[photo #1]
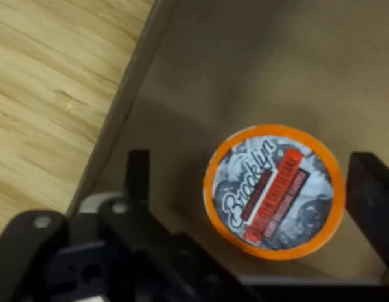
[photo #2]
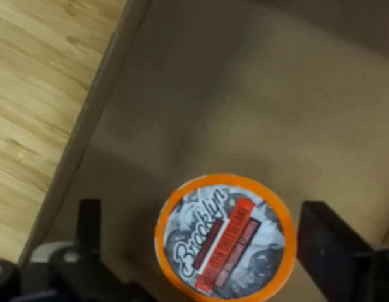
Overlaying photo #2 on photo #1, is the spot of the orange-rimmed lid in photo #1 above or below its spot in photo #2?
above
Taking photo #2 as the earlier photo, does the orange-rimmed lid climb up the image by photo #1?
yes
